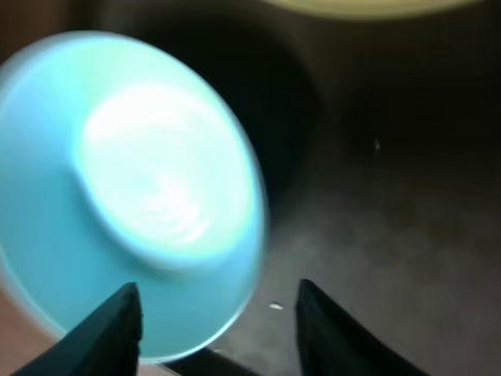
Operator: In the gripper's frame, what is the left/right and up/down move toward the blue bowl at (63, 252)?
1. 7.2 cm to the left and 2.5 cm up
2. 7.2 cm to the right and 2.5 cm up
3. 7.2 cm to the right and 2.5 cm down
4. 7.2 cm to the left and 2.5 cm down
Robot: 4
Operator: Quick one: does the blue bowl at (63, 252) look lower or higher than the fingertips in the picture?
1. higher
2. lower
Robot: 1
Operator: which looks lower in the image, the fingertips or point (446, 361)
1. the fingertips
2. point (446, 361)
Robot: 2
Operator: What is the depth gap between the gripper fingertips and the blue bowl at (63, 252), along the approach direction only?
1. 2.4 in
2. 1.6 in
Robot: 1
